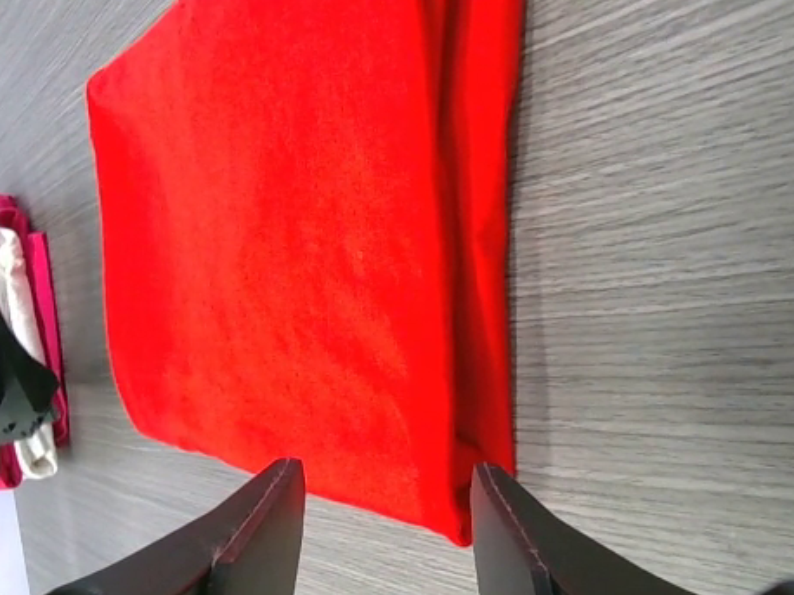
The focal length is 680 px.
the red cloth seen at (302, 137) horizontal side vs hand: Left.
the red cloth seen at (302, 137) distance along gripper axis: 0.120 m.
